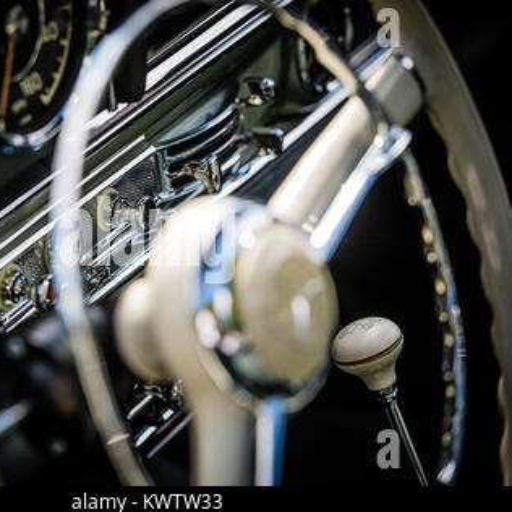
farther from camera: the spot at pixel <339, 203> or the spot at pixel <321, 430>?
the spot at pixel <321, 430>
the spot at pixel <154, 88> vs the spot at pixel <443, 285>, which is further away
the spot at pixel <443, 285>
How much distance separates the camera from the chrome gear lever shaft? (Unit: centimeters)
92.7 cm
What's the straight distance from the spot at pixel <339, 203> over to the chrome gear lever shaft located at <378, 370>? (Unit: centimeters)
12.2 cm
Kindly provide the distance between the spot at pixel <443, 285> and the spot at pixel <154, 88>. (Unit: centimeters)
29.0 cm
